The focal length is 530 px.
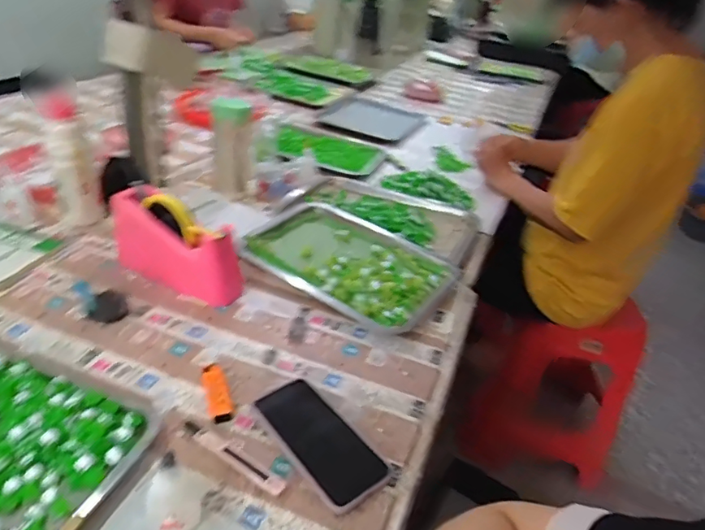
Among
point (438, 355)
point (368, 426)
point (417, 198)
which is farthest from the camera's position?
point (417, 198)

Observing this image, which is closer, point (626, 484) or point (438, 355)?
point (438, 355)

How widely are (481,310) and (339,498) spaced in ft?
2.879

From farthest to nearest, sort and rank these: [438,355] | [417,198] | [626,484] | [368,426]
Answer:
[626,484]
[417,198]
[438,355]
[368,426]

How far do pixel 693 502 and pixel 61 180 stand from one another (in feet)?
5.974

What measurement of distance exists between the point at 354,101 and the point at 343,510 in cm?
155.2

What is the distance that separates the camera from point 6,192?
2.758 ft

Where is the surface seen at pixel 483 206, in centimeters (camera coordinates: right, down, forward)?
(33.3, -14.9, 135.1)

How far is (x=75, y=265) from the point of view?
0.770m

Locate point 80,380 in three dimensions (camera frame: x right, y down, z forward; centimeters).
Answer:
(-31.9, 13.4, 62.4)

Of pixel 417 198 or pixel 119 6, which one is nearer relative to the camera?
pixel 119 6

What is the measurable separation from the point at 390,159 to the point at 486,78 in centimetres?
129.3

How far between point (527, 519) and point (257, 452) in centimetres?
30.6

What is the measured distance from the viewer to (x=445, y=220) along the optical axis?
1117mm

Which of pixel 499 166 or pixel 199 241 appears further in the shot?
pixel 499 166

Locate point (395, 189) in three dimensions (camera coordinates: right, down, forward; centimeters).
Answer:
(9.5, -16.4, 116.7)

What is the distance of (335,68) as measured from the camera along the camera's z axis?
2.081 m

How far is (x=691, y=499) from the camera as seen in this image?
5.128 feet

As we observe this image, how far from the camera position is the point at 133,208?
0.762 meters

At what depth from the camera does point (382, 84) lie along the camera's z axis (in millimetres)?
2077

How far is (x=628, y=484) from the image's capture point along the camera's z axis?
1545 millimetres

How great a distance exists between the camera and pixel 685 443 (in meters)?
1.772

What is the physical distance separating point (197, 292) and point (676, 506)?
1.557 metres
